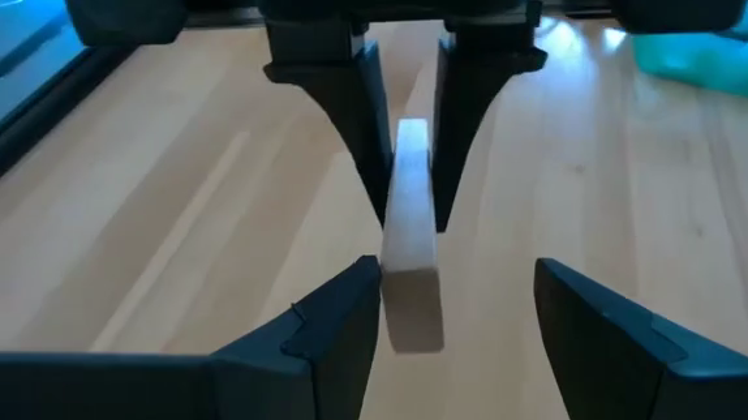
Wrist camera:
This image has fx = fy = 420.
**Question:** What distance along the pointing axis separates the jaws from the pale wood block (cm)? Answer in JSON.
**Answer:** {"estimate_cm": 2.1}

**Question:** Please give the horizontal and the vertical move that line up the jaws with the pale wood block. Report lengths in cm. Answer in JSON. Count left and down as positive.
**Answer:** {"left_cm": 1.3, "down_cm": -0.4}

